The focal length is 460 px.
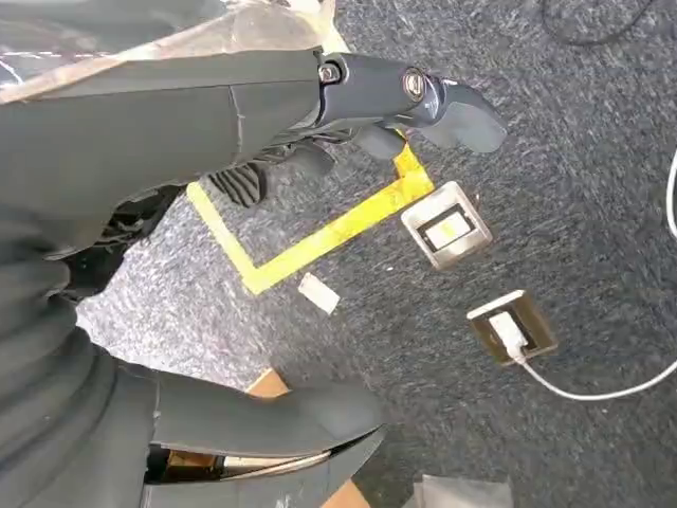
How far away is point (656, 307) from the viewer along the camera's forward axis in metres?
0.616

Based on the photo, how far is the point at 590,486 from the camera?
2.538 feet

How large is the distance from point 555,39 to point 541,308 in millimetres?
394

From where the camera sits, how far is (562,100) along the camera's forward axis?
580 millimetres

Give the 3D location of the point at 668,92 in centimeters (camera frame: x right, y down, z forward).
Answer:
(40.6, -20.0, 52.0)

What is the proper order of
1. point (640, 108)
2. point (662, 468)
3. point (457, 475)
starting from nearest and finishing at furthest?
1. point (640, 108)
2. point (662, 468)
3. point (457, 475)

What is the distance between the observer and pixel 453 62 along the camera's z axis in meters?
0.631

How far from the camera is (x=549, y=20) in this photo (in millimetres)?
555

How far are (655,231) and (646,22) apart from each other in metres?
0.265

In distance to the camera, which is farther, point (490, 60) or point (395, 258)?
point (395, 258)

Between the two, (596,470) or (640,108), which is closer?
(640,108)

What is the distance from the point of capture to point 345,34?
0.692m

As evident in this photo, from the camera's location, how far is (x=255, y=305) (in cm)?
102.0

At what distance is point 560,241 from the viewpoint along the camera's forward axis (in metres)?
0.648

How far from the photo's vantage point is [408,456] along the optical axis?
3.174ft

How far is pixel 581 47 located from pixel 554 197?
0.199 m

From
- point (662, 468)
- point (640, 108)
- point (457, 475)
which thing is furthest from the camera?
point (457, 475)

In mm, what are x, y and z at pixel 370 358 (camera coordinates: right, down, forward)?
(67, 211, 914)

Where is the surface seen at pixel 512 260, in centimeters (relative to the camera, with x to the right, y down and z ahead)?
(27.5, 1.1, 69.4)

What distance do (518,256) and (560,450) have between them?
38.2cm

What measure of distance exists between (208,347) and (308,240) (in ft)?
1.530

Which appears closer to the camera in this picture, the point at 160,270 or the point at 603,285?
the point at 603,285

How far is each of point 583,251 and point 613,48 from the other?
0.274 m
